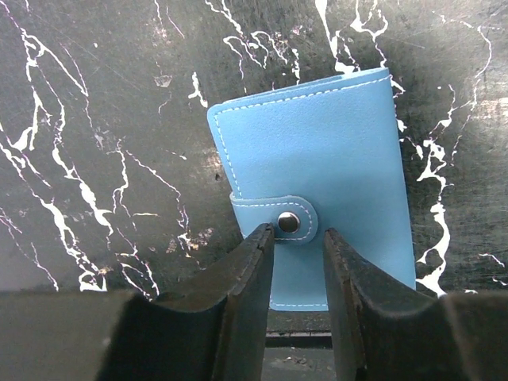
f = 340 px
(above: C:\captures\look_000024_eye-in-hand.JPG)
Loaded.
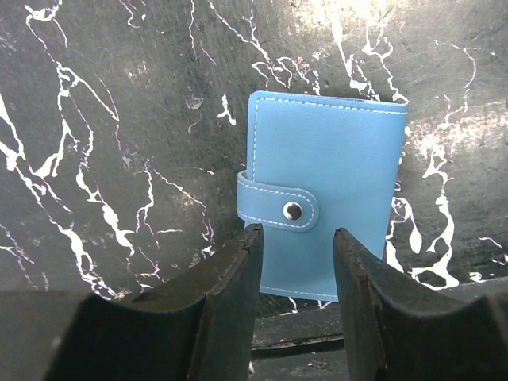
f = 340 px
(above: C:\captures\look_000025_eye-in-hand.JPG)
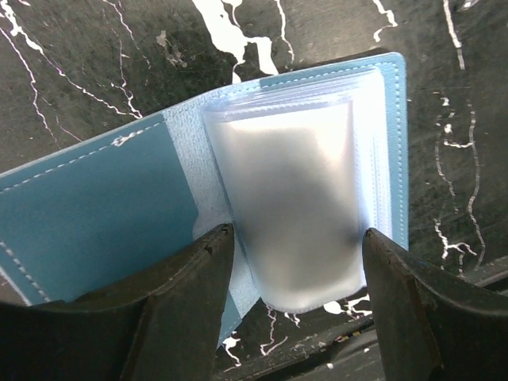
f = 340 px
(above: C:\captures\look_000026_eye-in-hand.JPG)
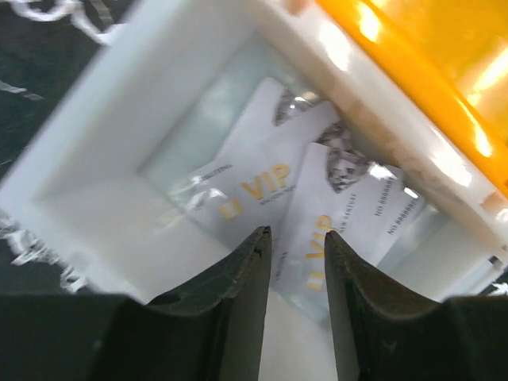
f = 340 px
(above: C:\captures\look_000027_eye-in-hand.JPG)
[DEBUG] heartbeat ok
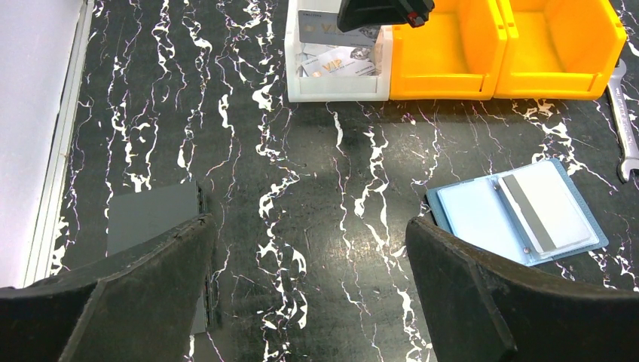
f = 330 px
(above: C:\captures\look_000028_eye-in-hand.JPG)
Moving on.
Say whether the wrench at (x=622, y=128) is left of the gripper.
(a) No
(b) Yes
(a)
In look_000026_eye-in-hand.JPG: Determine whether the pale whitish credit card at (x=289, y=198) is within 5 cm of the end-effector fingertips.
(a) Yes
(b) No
(a)
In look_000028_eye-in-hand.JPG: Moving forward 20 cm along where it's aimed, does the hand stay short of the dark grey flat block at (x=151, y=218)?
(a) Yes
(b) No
(b)
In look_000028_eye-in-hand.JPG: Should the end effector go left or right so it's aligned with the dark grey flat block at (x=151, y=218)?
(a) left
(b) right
(a)
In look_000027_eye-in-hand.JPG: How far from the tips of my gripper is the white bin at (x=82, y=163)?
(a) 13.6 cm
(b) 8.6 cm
(b)
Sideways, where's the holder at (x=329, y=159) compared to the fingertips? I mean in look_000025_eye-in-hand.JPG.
Right: 1.5 cm.
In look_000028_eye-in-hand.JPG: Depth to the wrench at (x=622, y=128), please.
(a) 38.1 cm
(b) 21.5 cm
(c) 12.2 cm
(a)
